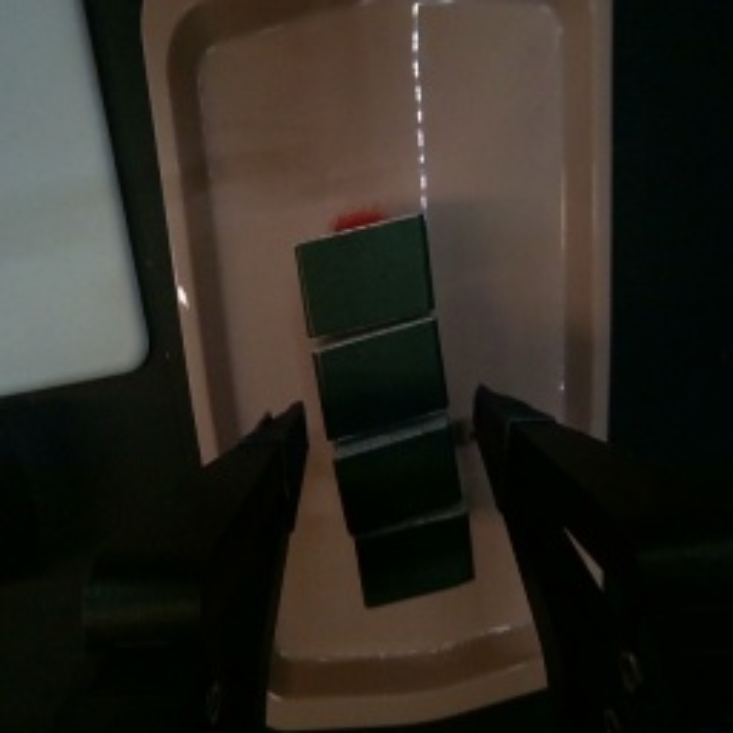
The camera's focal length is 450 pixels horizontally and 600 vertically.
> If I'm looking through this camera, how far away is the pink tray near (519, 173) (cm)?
Approximately 17.0 cm
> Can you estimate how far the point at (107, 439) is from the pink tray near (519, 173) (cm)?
Approximately 17.8 cm
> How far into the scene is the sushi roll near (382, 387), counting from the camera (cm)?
Approximately 14.5 cm
